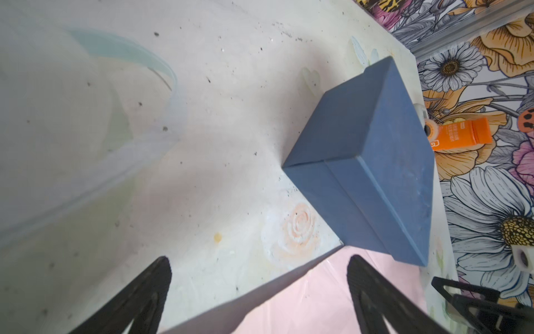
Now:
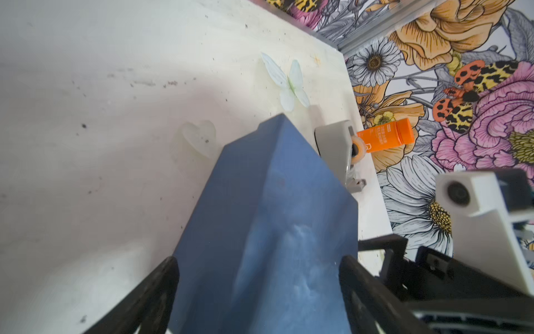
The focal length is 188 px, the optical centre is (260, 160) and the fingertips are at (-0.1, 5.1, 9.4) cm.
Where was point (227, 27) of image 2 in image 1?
[330, 11]
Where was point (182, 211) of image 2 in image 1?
[299, 122]
